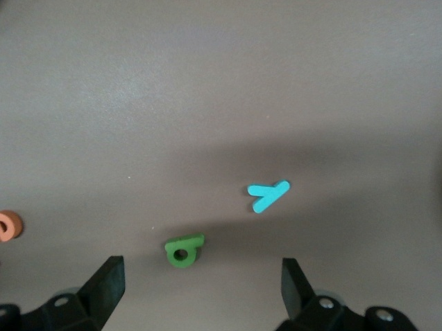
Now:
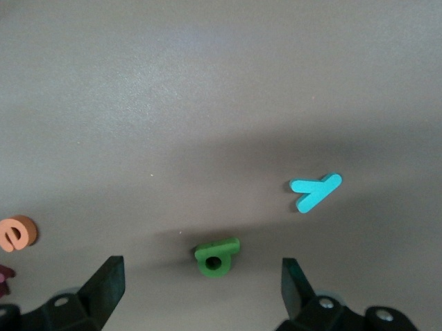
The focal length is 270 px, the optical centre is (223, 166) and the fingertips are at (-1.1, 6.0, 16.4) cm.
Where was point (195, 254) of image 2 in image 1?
[165, 247]
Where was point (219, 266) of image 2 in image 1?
[186, 258]
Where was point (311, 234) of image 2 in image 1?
[264, 231]
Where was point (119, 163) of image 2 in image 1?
[100, 166]
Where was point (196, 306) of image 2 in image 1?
[165, 293]
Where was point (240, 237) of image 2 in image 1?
[204, 232]
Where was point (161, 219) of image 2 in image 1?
[136, 216]
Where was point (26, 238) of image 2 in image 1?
[12, 231]
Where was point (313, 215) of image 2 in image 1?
[266, 215]
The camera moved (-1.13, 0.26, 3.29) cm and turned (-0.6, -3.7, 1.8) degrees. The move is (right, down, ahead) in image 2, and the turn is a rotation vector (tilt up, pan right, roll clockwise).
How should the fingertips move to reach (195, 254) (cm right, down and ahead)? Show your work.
Same point in image 1: (165, 247)
Lens distortion: small
With the camera's turn undone = (165, 247) rotated by (0.6, 3.7, -1.8) degrees = (186, 245)
Shift in x = 186 - 195 = -9 px, too small to triangulate
Depth by eye: about 19.0 cm
Right of the camera = (x - centre x) * depth / focal length = (195 - 223) * 19.0 / 270 = -2.0 cm
Down from the camera = (y - centre y) * depth / focal length = (254 - 166) * 19.0 / 270 = 6.2 cm
Offset = (right, down, depth) - fingertips = (-2.0, 6.2, 19.0) - (-1.1, 6.0, 16.4) = (-0.9, 0.2, 2.6) cm
If I closed now, would that point be between the fingertips? no
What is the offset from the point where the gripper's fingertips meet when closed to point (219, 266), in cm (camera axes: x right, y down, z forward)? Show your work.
Same point in image 1: (186, 258)
Lens distortion: small, but the point shifts too little to triangulate reliably
Depth by eye: about 19.1 cm
Right of the camera: about -0.2 cm
Down from the camera: about 7.2 cm
Offset = (right, down, depth) - fingertips = (-0.2, 7.2, 19.1) - (-1.1, 6.0, 16.4) = (0.9, 1.2, 2.7) cm
If I closed now, would that point be between the fingertips? no
